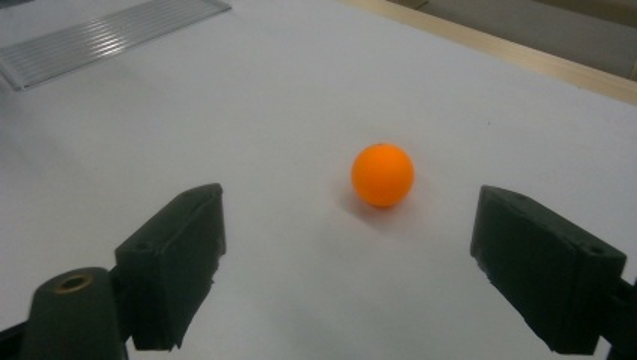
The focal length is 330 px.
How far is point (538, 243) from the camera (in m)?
0.07
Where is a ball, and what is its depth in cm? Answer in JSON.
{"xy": [383, 174], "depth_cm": 19.9}
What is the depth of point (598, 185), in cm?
24.0
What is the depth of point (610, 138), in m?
0.27
